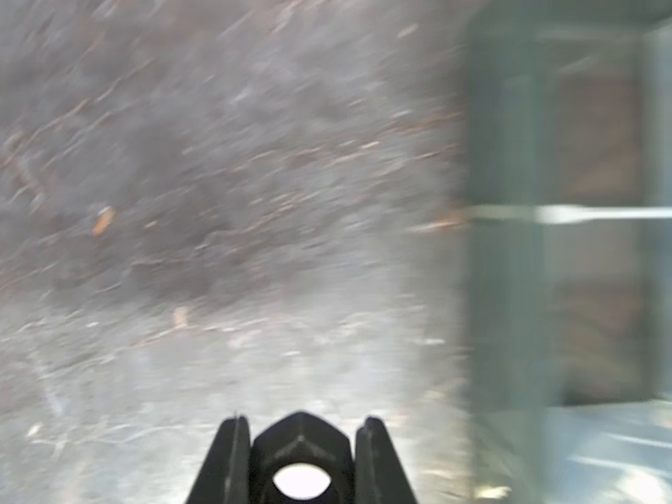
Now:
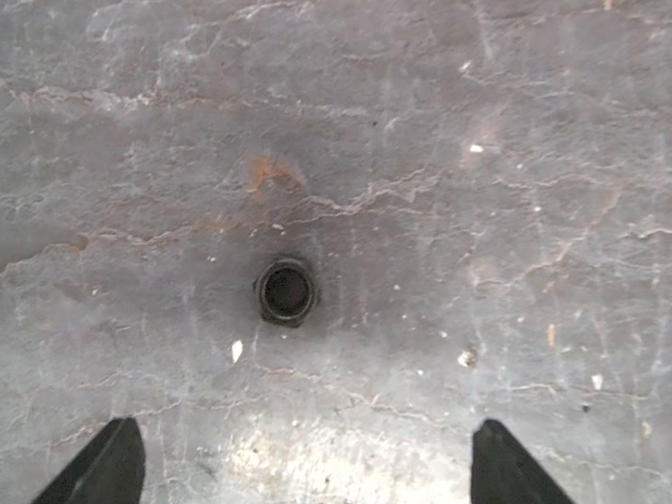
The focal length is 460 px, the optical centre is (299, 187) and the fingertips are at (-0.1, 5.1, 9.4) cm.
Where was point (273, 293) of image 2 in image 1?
out of view
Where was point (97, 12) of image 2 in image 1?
out of view
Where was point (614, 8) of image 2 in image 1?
[188, 324]
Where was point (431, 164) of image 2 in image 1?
out of view
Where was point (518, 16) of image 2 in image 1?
[84, 359]
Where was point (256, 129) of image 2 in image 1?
out of view
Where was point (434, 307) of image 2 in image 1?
out of view
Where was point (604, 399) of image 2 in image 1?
out of view
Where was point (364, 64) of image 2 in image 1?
out of view
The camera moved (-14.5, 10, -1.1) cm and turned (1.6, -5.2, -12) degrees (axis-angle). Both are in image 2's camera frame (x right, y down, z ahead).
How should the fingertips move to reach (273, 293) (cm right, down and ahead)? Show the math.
Match in image 1: out of view, so can't triangulate
Estimated depth: about 15.6 cm
Right of the camera: about -0.9 cm
Down from the camera: about 3.4 cm
Offset = (right, down, depth) - fingertips = (-0.9, 3.4, 15.6) - (-0.1, 5.1, 9.4) = (-0.8, -1.7, 6.2) cm
Between the fingers? no
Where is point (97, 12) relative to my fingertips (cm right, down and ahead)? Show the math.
Match in image 1: out of view, so can't triangulate
Estimated depth: about 16.6 cm
Right of the camera: about -7.3 cm
Down from the camera: about -5.9 cm
Offset = (right, down, depth) - fingertips = (-7.3, -5.9, 16.6) - (-0.1, 5.1, 9.4) = (-7.2, -11.0, 7.2) cm
Between the fingers? no
